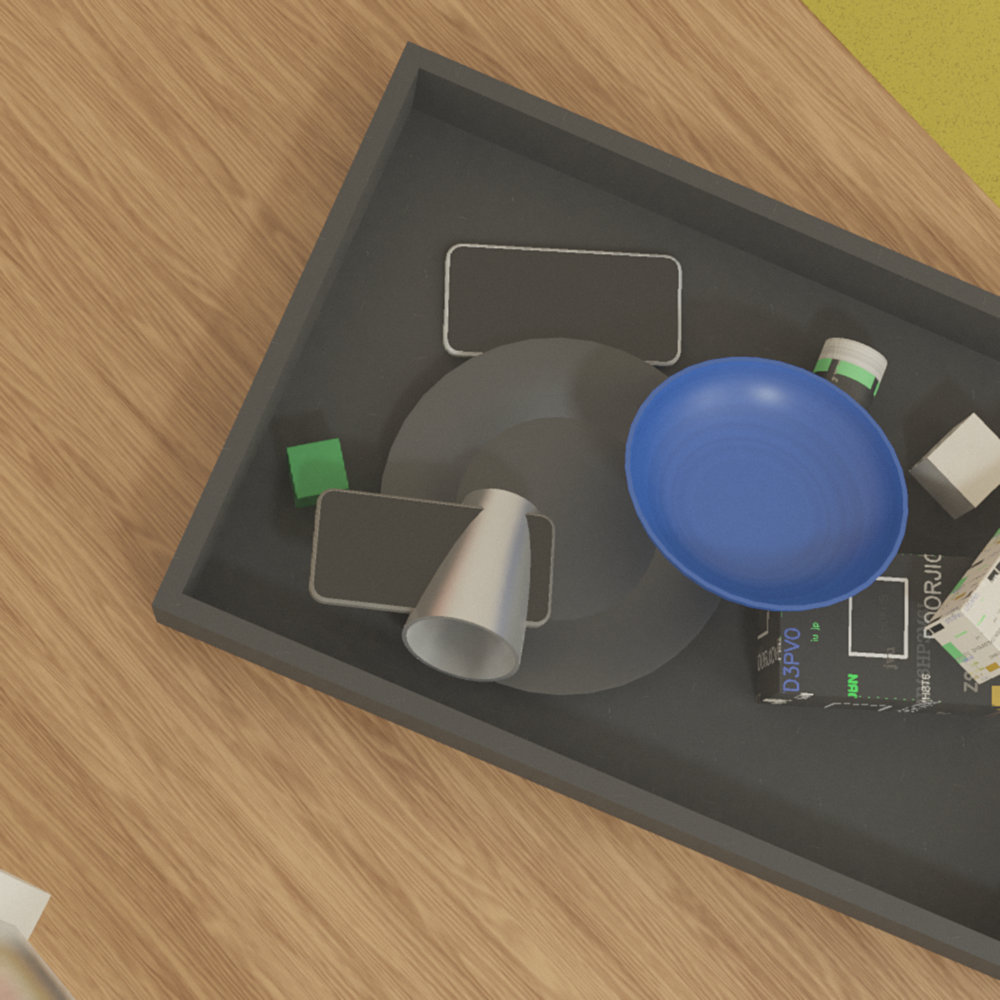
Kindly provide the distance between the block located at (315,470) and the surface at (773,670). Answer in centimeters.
Taking depth into account, the block located at (315,470) and the surface at (773,670) are 32 cm apart.
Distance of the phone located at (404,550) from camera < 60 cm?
no
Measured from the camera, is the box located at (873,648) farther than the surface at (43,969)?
yes
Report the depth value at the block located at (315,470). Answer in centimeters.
Along the camera's viewing axis, the block located at (315,470) is 144 cm out.
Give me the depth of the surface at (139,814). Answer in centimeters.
The depth of the surface at (139,814) is 142 cm.
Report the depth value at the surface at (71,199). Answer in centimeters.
The camera sees the surface at (71,199) at a depth of 149 cm.
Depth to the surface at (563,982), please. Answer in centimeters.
From the lens, the surface at (563,982) is about 143 cm away.
